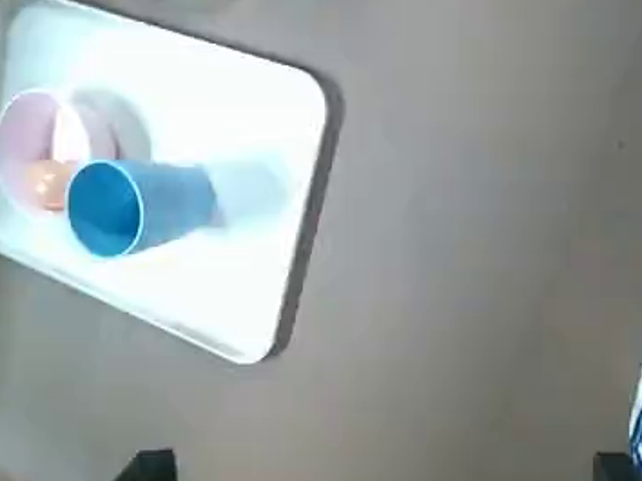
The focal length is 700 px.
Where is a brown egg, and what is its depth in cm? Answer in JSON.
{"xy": [49, 178], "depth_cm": 65.3}
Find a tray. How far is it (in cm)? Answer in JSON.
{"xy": [182, 100], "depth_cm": 62.4}
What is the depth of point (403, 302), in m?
0.577
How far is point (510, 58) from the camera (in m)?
0.525
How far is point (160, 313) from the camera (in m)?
0.657
